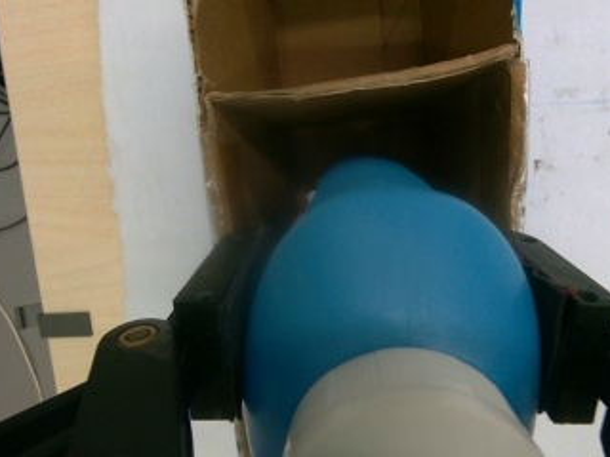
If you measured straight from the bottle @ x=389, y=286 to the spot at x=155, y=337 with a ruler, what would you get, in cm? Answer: 4.0 centimetres
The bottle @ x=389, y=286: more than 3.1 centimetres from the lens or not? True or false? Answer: True
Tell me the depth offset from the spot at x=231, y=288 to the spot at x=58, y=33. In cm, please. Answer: 23.9 centimetres
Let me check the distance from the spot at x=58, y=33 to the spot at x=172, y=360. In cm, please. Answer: 34.3 centimetres
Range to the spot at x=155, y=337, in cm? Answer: 7.1 centimetres
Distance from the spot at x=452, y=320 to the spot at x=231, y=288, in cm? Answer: 4.1 centimetres
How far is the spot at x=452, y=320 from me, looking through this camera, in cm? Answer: 6.4 centimetres
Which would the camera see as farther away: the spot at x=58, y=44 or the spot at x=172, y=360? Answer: The spot at x=58, y=44
